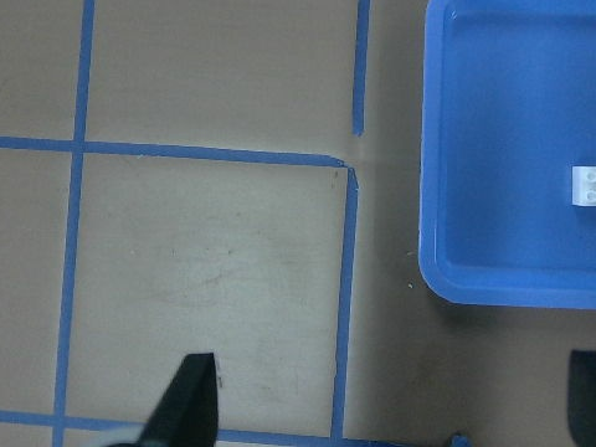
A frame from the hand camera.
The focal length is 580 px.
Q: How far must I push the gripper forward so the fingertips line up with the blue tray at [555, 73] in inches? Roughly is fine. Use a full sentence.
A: The approach depth from the fingertips to the blue tray at [555, 73] is about 13 inches.
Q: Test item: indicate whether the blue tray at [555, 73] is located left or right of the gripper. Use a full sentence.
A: Relative to the end effector, the blue tray at [555, 73] falls on the right.
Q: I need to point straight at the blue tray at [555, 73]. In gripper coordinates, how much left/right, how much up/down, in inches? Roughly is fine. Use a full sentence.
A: Aligning the claw with the blue tray at [555, 73] in gripper coordinates takes 6 inches to the right and 3 inches up.
